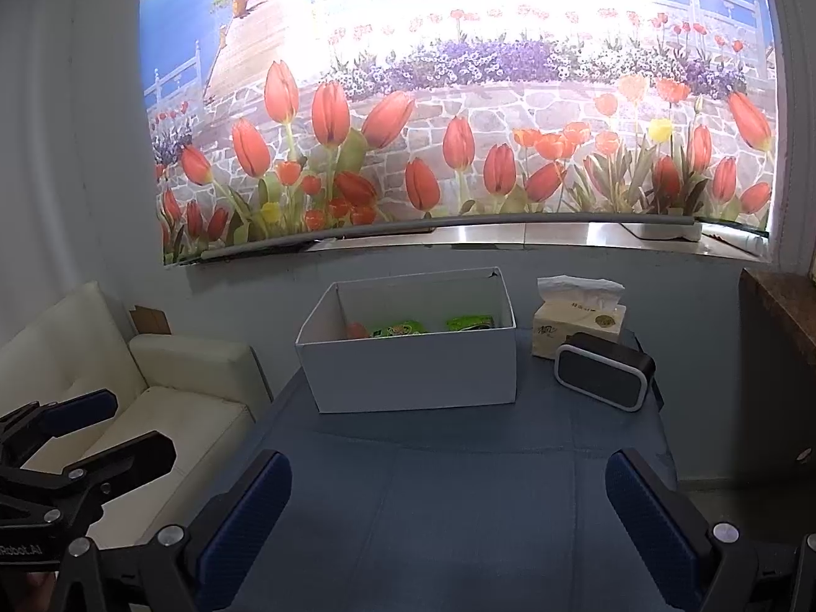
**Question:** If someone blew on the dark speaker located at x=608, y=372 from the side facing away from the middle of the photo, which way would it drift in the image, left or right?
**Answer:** Left

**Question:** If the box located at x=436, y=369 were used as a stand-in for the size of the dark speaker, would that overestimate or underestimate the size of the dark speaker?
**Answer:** Overestimate

